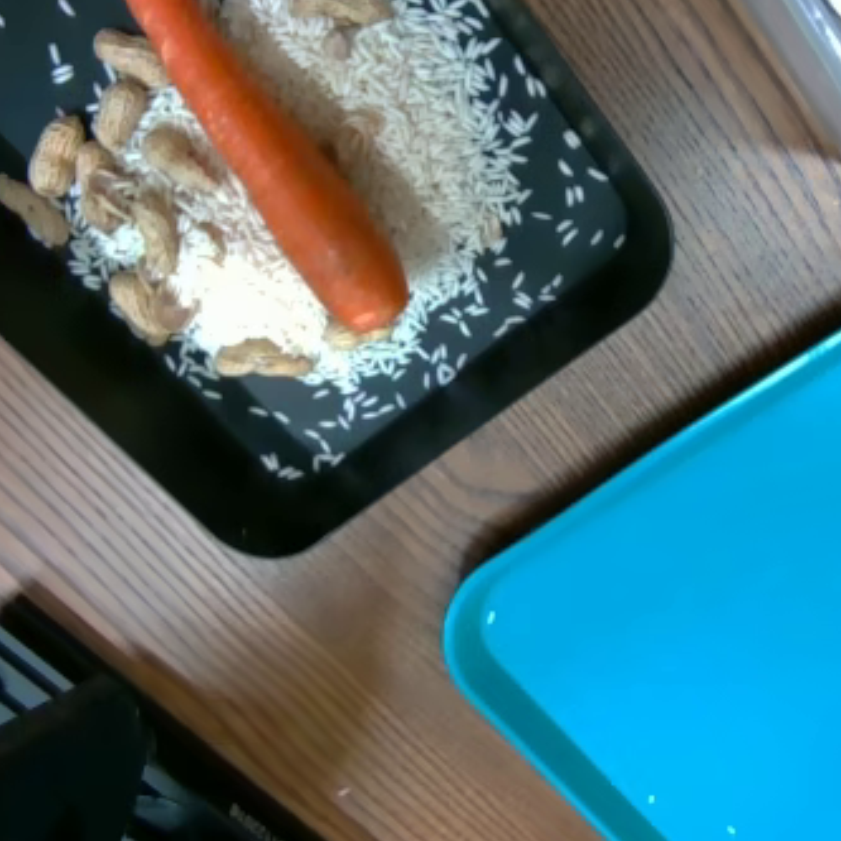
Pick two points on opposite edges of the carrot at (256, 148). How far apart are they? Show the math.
Physical size ≈ 2.3 cm
Edges: (231, 167), (294, 120)
Apparent size = sqrt((294 - 231)^2 + (167 - 120)^2) = 79 px
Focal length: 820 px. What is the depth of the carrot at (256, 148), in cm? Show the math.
Depth = focal length * physical size / apparent size = 820 * 2.3 / 79 = 23.9 cm
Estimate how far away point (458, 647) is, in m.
0.334
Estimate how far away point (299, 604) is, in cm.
34.5
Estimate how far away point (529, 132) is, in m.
0.263
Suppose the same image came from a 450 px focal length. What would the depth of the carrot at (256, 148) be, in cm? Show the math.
Depth = focal length * physical size / apparent size = 450 * 2.3 / 79 = 13.1 cm
